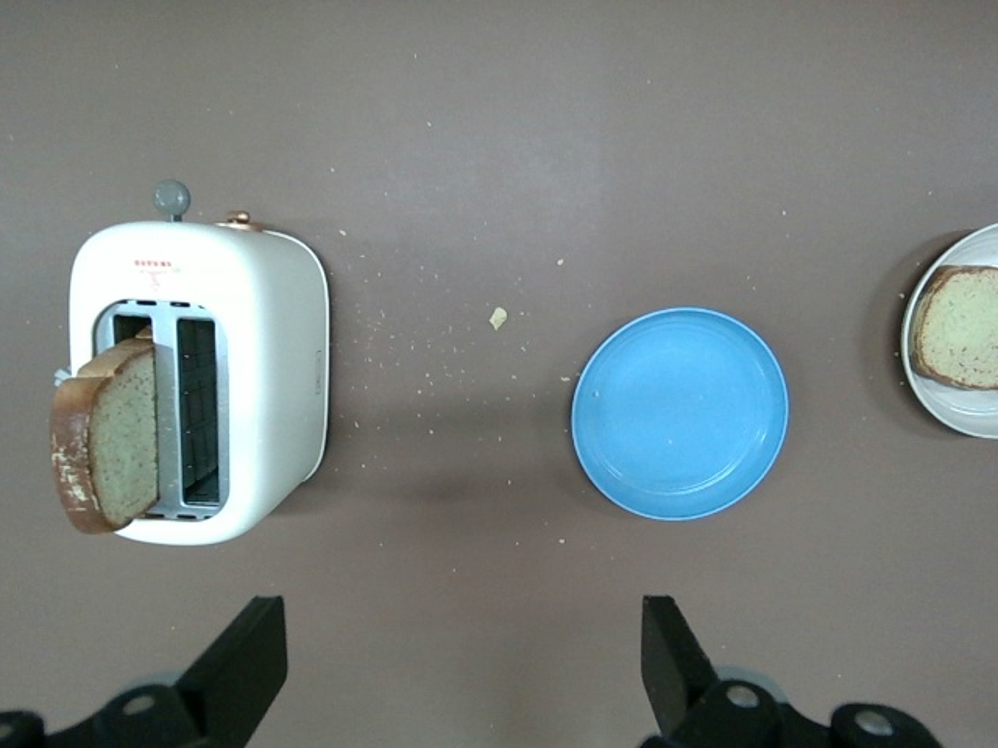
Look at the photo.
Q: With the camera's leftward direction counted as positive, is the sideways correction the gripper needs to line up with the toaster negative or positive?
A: Positive
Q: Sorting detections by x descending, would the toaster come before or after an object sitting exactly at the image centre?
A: After
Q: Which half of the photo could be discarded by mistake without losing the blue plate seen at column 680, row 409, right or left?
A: Left
